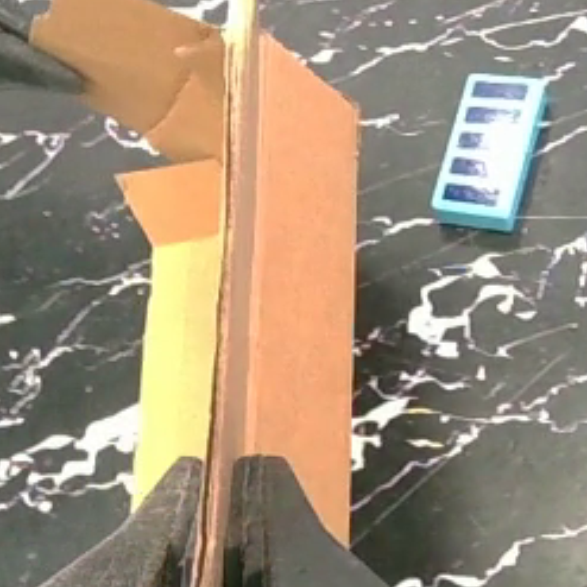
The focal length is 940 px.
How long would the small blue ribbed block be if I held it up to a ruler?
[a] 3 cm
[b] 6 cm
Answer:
[b] 6 cm
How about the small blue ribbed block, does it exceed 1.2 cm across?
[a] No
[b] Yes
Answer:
[b] Yes
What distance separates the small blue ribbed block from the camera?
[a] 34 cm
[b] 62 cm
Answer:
[a] 34 cm
